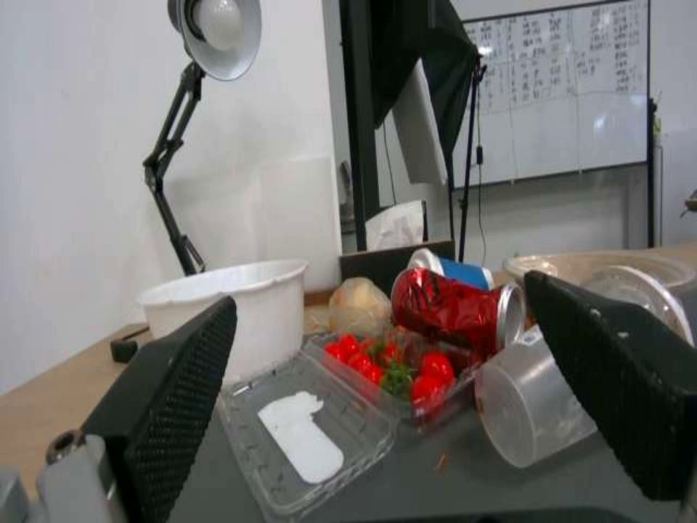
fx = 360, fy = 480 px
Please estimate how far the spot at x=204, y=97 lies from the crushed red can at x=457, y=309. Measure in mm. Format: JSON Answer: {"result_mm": 670}
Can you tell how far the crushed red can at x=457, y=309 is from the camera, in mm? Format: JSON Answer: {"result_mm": 347}
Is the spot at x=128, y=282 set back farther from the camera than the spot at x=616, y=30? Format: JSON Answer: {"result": false}
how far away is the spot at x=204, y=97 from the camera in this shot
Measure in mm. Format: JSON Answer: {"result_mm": 765}
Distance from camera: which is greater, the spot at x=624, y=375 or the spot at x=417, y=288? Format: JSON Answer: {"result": "spot at x=417, y=288"}
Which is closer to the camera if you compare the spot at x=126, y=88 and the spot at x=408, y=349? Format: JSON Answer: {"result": "spot at x=408, y=349"}
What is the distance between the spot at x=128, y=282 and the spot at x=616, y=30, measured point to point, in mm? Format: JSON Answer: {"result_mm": 3197}
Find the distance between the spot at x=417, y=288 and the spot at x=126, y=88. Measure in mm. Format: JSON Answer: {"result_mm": 738}
